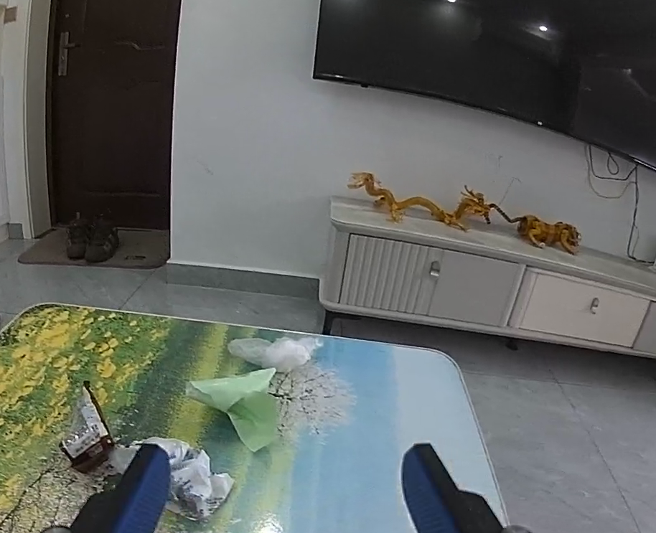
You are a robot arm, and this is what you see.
<question>Depth to pixel (89,169), please. Measure in meters. Tell me briefly.</question>
<answer>Depth: 2.12 meters.</answer>
<question>Compute the norm of the vector from pixel (324,240) to pixel (259,166). Measure in meters. Tell me briefly.</question>
<answer>Looks like 0.36 meters.</answer>
<question>Quick one: depth of pixel (399,206) (meters)? Tell me briefly.</question>
<answer>Close to 1.40 meters.</answer>
